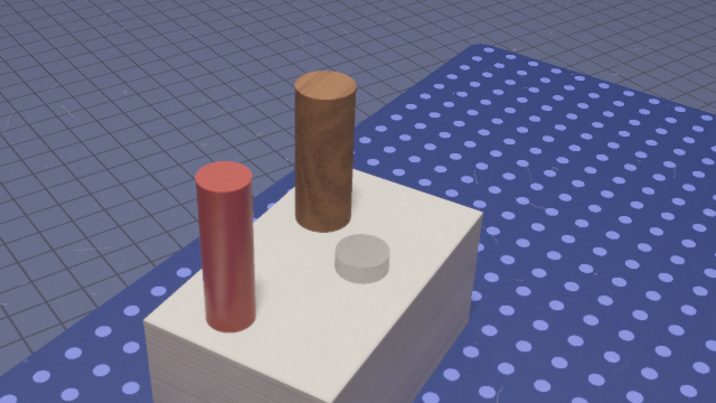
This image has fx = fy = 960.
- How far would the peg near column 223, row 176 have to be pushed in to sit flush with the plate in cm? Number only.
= 4.6
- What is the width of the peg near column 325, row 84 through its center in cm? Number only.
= 1.8
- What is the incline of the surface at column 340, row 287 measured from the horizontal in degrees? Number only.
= 0
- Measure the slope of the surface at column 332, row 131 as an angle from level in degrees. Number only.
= 90
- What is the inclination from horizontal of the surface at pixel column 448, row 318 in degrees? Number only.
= 90
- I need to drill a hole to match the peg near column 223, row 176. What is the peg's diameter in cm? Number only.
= 1.4
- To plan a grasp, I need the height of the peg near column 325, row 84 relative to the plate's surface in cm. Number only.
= 4.7
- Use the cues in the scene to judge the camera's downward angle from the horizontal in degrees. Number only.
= 35
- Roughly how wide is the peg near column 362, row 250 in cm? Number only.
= 1.6
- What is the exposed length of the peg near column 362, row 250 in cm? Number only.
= 0.6
